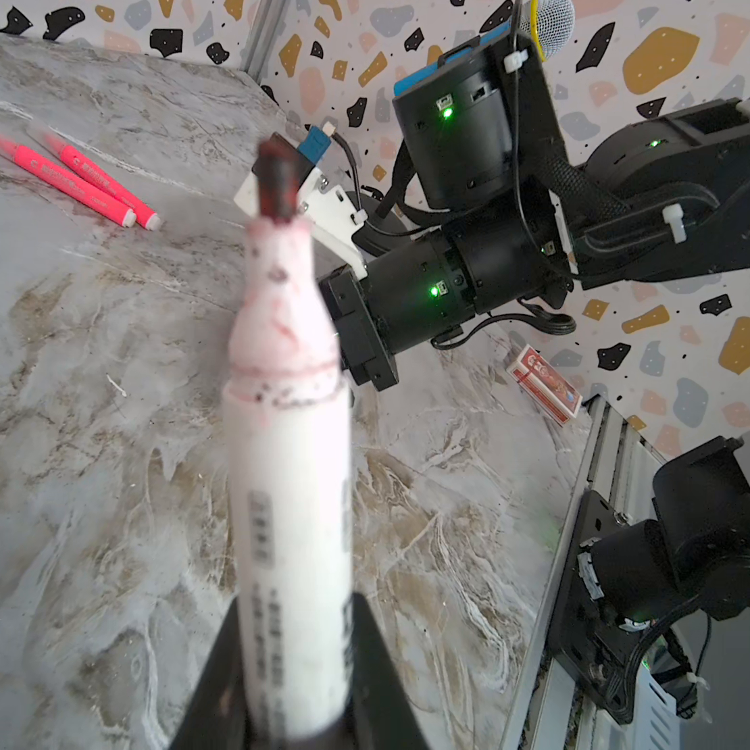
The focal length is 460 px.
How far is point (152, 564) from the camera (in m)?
0.241
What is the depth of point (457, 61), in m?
0.219
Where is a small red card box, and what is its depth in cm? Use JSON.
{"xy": [533, 373], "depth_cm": 54.5}
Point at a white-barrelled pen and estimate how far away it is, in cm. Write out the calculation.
Location: (312, 506)
Edge pixels: (227, 445), (350, 436)
Span in pixels = √((350 − 227)² + (445 − 436)²) = 123 px
Real span ≈ 1.4 cm
Distance = focal length × real span / span in pixels = 460 × 1.4 / 123 = 5.2 cm
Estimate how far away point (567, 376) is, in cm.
65.8
